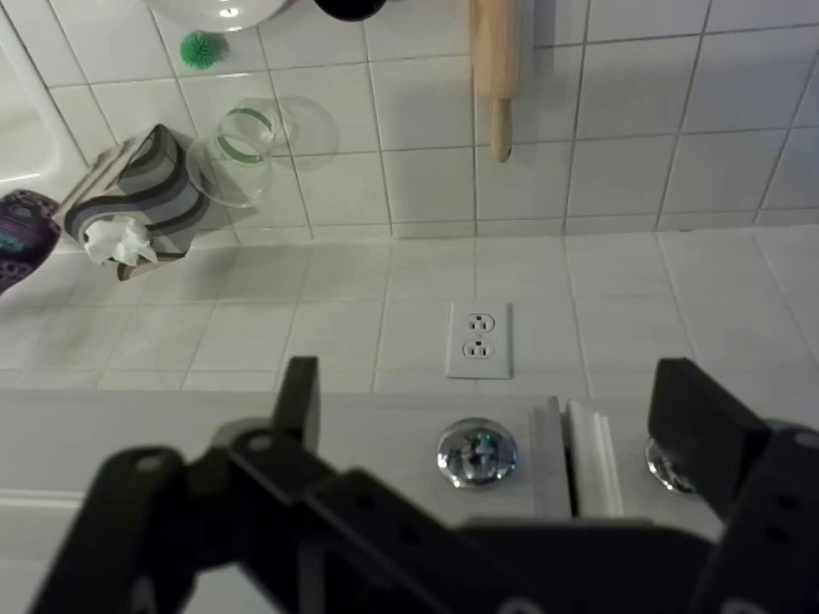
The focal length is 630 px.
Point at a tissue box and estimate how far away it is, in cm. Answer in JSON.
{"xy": [136, 186], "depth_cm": 70.6}
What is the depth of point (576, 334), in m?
0.702
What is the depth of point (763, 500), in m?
0.092
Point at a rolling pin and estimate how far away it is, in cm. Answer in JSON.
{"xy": [496, 66], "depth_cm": 60.8}
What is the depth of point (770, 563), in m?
0.078
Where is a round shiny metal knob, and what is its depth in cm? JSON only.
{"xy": [477, 446], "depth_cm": 24.8}
